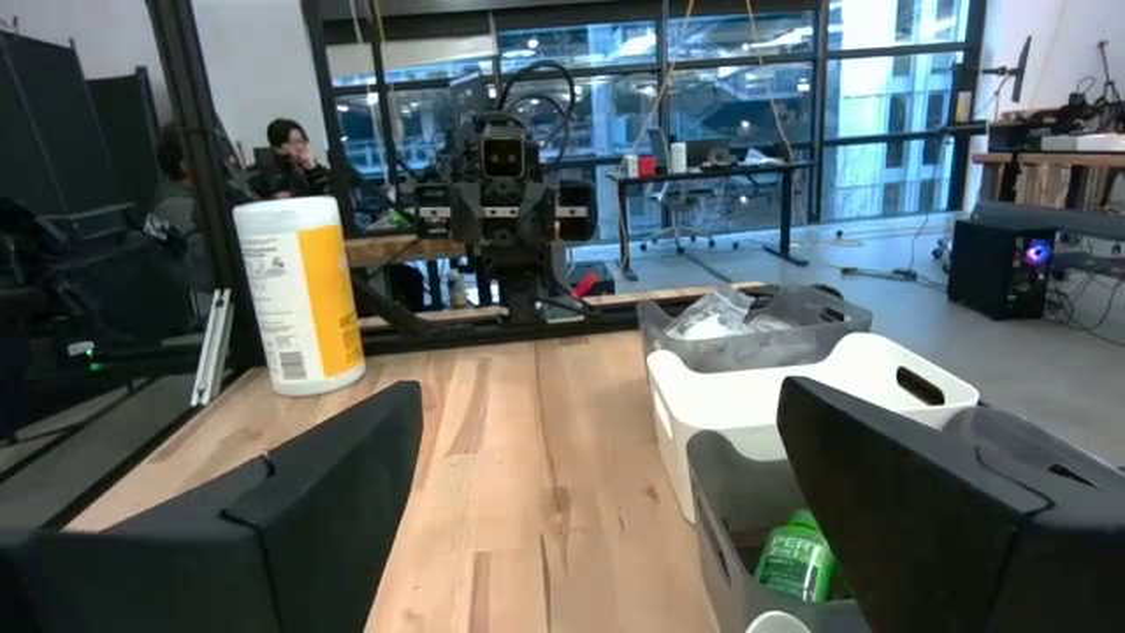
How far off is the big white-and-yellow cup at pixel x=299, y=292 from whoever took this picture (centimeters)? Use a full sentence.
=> Relative to the camera, the big white-and-yellow cup at pixel x=299, y=292 sits at a depth of 61.6 centimeters.
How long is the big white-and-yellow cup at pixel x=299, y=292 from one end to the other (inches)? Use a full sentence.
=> A ruler laid along the big white-and-yellow cup at pixel x=299, y=292 would read about 8.5 inches.
